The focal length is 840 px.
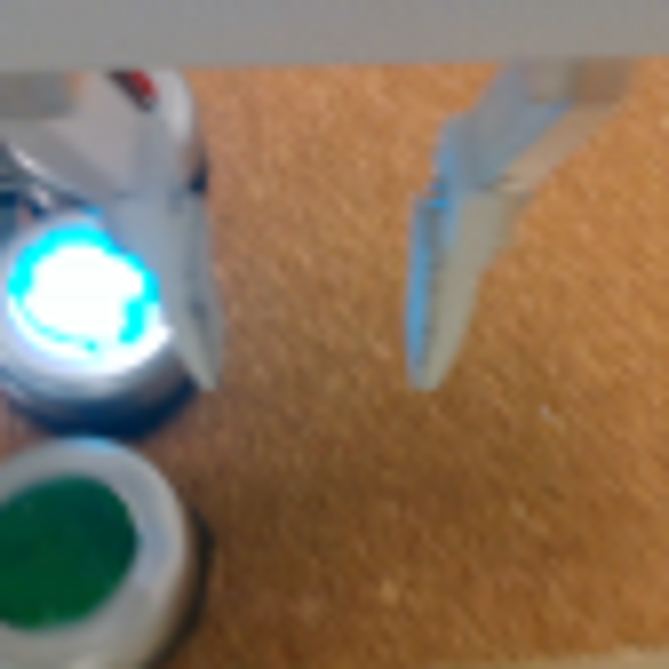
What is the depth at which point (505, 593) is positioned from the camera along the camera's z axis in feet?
0.790

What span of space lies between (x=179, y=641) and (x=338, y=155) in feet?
0.552

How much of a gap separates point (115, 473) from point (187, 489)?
3.3cm

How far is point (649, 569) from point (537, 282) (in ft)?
0.312

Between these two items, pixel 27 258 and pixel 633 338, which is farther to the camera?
pixel 633 338

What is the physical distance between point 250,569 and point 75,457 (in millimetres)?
60

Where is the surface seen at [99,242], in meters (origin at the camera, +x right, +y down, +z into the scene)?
(-0.072, -0.027, 0.248)

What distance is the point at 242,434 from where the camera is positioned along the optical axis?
25.9 cm

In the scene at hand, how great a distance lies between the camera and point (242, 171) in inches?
11.65

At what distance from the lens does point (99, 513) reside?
22.0 cm

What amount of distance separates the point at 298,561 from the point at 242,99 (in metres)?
0.167

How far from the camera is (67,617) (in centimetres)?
20.9

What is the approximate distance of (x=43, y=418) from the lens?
251 millimetres

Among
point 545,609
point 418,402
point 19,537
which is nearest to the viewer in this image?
point 19,537

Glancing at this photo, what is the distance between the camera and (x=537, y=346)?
10.65 inches

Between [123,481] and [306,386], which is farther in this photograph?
[306,386]

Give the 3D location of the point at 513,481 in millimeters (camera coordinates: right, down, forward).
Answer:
(52, 44, 254)

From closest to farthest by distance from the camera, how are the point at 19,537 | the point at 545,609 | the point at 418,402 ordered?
the point at 19,537 < the point at 545,609 < the point at 418,402

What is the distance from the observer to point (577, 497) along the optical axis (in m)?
0.252

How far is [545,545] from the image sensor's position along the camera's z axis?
0.246 m

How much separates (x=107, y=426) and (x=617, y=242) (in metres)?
0.176

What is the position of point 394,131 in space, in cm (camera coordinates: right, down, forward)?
(1.9, -7.4, 30.2)

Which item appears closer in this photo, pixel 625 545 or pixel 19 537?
pixel 19 537
